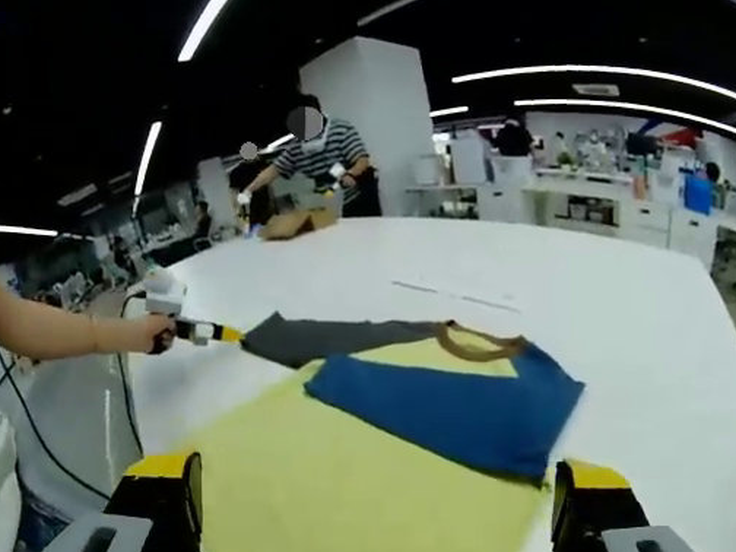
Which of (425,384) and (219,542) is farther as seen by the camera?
(425,384)

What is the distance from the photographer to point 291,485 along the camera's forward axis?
9.46 inches

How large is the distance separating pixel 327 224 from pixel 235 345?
1.045 m

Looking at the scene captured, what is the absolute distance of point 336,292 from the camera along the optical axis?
680mm

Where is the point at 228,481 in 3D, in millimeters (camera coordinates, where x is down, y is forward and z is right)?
(211, 249, -150)

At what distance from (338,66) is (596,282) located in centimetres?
355.3

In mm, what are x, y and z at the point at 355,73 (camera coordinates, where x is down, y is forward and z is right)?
(-2232, 2868, -140)

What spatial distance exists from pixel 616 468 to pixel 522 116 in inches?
246.98

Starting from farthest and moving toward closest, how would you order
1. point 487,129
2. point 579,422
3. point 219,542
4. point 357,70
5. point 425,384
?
point 487,129 > point 357,70 > point 425,384 > point 579,422 > point 219,542

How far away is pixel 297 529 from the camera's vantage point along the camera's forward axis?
194 millimetres

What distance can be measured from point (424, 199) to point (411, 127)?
907 mm

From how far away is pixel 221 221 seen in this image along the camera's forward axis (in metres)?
5.026

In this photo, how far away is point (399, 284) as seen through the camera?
662mm

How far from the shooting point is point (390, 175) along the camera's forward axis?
3.106 m

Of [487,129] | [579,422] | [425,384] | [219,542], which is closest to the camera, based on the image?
[219,542]

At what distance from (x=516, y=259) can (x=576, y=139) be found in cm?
552.5

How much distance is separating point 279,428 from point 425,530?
20.4cm

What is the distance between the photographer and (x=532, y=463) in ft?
0.678

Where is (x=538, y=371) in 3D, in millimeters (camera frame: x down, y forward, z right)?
(108, 313, 201)

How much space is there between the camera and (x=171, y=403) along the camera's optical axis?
390 mm

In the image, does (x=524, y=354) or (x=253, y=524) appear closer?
(x=253, y=524)

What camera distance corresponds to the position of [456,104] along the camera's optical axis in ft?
16.454
